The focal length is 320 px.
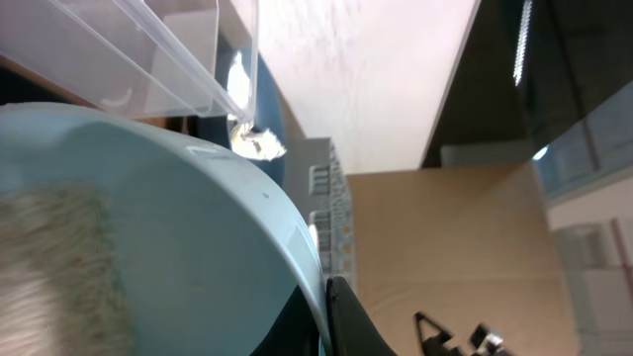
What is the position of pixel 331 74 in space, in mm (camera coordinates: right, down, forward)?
(25, -208, 644)

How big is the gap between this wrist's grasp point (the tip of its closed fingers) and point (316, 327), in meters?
0.028

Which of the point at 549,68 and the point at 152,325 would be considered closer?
the point at 152,325

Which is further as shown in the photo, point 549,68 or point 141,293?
point 549,68

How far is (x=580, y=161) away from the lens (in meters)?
1.808

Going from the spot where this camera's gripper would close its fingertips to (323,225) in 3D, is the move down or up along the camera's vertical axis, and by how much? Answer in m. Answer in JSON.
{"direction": "down", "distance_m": 0.057}

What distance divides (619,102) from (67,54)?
7.350 feet

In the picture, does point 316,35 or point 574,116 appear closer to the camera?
point 316,35

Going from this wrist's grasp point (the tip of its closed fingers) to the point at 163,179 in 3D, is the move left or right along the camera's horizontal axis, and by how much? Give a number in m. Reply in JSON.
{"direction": "left", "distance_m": 0.053}

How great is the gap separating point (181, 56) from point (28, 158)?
9.1 centimetres

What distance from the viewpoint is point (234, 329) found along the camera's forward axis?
0.428ft

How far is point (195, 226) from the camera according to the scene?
122 mm

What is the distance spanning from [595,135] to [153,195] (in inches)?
88.59

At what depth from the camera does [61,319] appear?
0.109 m

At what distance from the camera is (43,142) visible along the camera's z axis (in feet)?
0.288

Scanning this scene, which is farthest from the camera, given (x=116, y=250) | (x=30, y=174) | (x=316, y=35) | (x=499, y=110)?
(x=499, y=110)

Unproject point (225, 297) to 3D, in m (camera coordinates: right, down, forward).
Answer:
(-0.038, 0.048, 0.130)

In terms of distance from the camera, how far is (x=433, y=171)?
4.017 ft

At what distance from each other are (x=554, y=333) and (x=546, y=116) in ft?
5.078

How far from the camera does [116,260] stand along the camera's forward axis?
0.124 metres

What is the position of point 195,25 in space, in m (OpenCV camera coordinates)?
(-0.104, -0.129, 0.268)

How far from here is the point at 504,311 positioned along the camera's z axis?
1.041 metres

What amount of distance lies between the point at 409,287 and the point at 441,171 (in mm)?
443

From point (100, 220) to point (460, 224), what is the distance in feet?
3.913

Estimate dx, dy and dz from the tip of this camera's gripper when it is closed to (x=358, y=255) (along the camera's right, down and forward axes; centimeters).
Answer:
(14.7, 25.3, 110.0)

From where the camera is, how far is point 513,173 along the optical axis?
1.159 meters

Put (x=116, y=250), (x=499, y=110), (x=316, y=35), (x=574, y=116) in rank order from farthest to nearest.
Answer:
1. (x=574, y=116)
2. (x=499, y=110)
3. (x=316, y=35)
4. (x=116, y=250)
